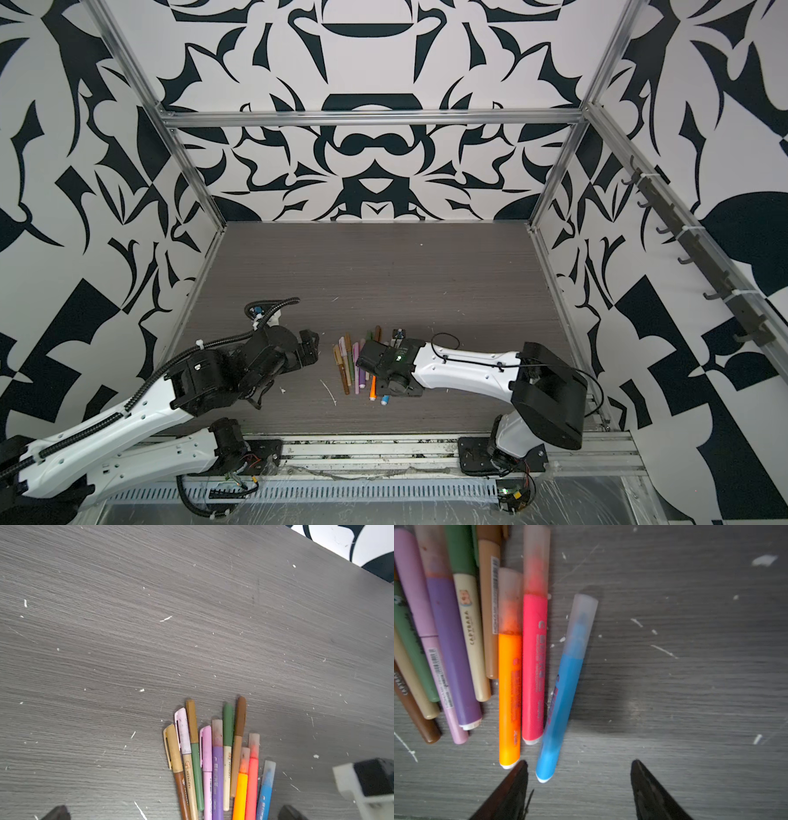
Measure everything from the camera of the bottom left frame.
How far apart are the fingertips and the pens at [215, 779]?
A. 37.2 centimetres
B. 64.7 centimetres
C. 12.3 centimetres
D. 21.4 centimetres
D. 21.4 centimetres
